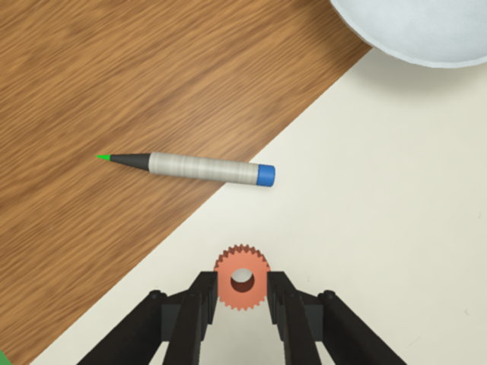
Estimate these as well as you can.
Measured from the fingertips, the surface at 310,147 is ten centimetres away.
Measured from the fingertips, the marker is seven centimetres away.
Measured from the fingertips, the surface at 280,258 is four centimetres away.
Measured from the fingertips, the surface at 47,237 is thirteen centimetres away.
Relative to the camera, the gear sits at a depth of fifteen centimetres.
